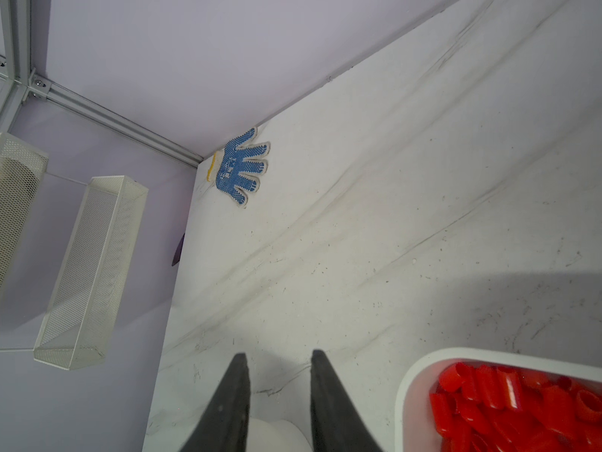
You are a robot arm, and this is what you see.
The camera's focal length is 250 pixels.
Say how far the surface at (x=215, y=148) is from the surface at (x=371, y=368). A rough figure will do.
62 centimeters.

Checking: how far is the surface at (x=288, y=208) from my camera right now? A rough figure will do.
41 centimeters.

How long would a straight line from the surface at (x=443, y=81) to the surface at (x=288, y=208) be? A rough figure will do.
24 centimeters.

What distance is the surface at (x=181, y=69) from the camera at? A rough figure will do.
44 centimeters.

